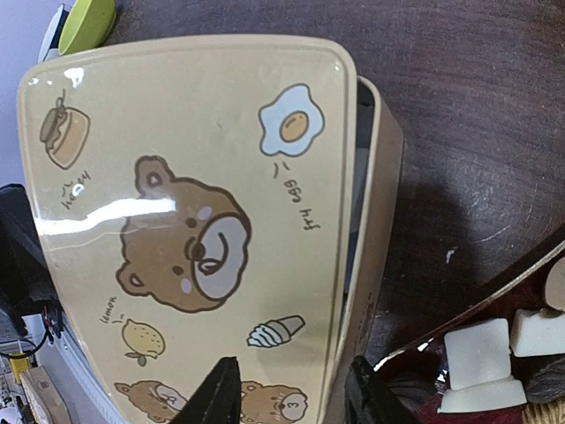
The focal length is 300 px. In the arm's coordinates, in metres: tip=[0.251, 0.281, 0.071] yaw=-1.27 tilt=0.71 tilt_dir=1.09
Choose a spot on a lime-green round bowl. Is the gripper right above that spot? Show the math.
Lime-green round bowl: pixel (91, 19)
Spot straight below the gripper: (302, 362)
Error right in the picture ≈ -0.279 m
Error up in the picture ≈ 0.300 m
Picture right, in the arm's axes = (cos(yaw), sin(yaw)) = (cos(-1.27), sin(-1.27)) = (0.296, -0.955)
Picture up, in the arm's axes = (-sin(yaw), cos(yaw)) = (0.955, 0.296)
Move = error right × picture right + error up × picture up = -0.279 × (0.296, -0.955) + 0.300 × (0.955, 0.296) = (0.204, 0.355) m
New position = tip + move = (0.251, 0.281) + (0.204, 0.355) = (0.455, 0.636) m
Length of the move = √(0.204² + 0.355²) = 0.409 m
Lined up (within 0.02 m)? 0.409 ≥ 0.02, so no
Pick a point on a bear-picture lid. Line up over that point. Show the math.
Bear-picture lid: pixel (189, 159)
Spot straight below the gripper: (302, 362)
Error right in the picture ≈ -0.016 m
Error up in the picture ≈ 0.069 m
Picture right, in the arm's axes = (cos(yaw), sin(yaw)) = (cos(-1.27), sin(-1.27)) = (0.296, -0.955)
Picture up, in the arm's axes = (-sin(yaw), cos(yaw)) = (0.955, 0.296)
Move = error right × picture right + error up × picture up = -0.016 × (0.296, -0.955) + 0.069 × (0.955, 0.296) = (0.061, 0.036) m
New position = tip + move = (0.251, 0.281) + (0.061, 0.036) = (0.312, 0.317) m
Length of the move = √(0.061² + 0.036²) = 0.071 m
Lined up before moving (within 0.02 m)? 0.071 ≥ 0.02, so no
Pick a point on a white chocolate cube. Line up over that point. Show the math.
White chocolate cube: pixel (478, 348)
Spot straight below the gripper: (302, 362)
Error right in the picture ≈ 0.063 m
Error up in the picture ≈ -0.003 m
Picture right, in the arm's axes = (cos(yaw), sin(yaw)) = (cos(-1.27), sin(-1.27)) = (0.296, -0.955)
Picture up, in the arm's axes = (-sin(yaw), cos(yaw)) = (0.955, 0.296)
Move = error right × picture right + error up × picture up = 0.063 × (0.296, -0.955) + (-0.003) × (0.955, 0.296) = (0.016, -0.061) m
New position = tip + move = (0.251, 0.281) + (0.016, -0.061) = (0.267, 0.220) m
Length of the move = √(0.016² + (-0.061)²) = 0.063 m
Lined up before moving (within 0.02 m)? 0.063 ≥ 0.02, so no
